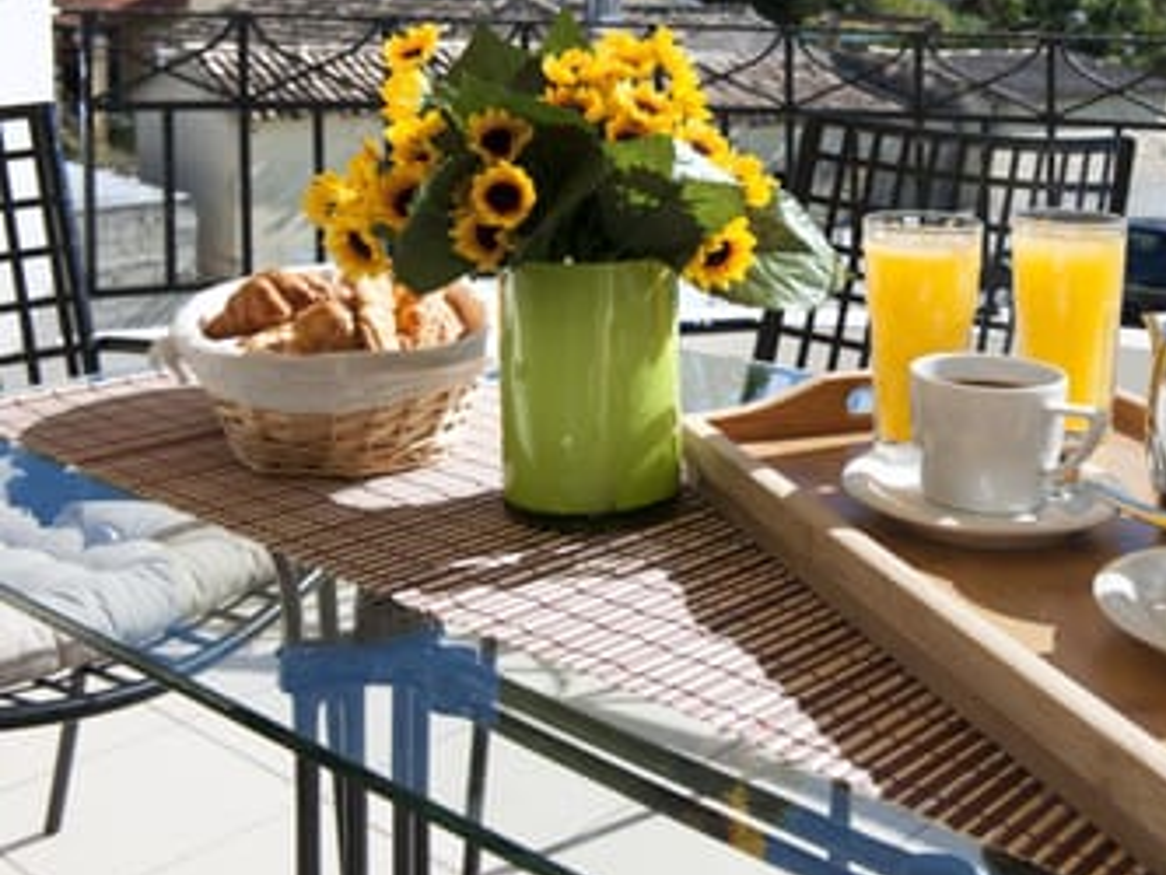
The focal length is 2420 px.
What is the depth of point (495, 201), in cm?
124.2
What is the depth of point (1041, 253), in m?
1.409
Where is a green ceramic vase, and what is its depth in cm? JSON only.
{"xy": [590, 386], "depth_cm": 131.7}
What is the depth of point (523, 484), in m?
1.344
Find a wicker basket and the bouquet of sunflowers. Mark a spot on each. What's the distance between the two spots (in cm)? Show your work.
Wicker basket: pixel (327, 397), depth ≈ 137.5 cm
Bouquet of sunflowers: pixel (565, 169), depth ≈ 127.4 cm
Difference across the image ≈ 19.1 cm
Depth difference = 137.5 - 127.4 = 10.1 cm
Distance = √(difference across the image² + depth difference²) = √(19.1² + 10.1²) = 21.6 cm
